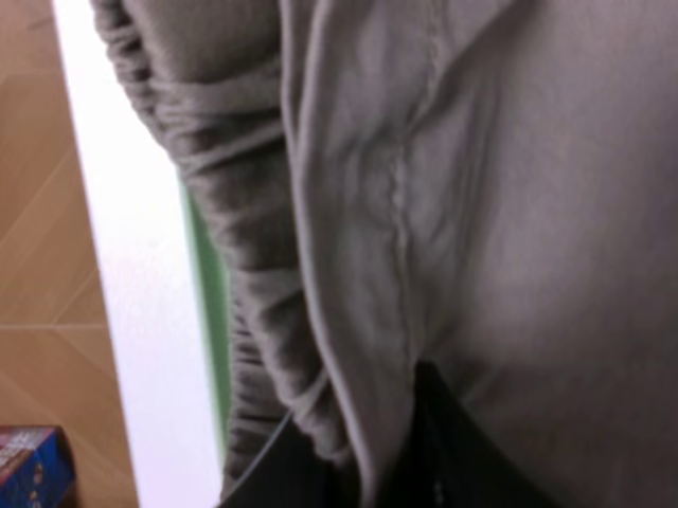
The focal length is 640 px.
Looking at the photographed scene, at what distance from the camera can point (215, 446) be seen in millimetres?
258

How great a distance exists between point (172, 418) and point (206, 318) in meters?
0.045

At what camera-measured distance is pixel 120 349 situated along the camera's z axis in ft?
0.832

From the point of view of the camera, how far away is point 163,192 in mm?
236

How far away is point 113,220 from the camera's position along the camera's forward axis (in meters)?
0.242

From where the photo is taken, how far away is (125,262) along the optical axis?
0.803ft

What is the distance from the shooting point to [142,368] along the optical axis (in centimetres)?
25.4

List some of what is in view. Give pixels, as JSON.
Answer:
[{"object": "khaki jeans", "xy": [509, 212]}]

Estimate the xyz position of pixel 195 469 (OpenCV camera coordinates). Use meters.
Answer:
(-0.057, 0.088, 0.262)

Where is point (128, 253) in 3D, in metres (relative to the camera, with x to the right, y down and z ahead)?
(-0.079, 0.001, 0.244)

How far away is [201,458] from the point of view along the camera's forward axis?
26.0 centimetres

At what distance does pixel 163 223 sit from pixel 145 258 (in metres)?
0.016

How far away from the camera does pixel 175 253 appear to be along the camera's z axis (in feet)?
0.792
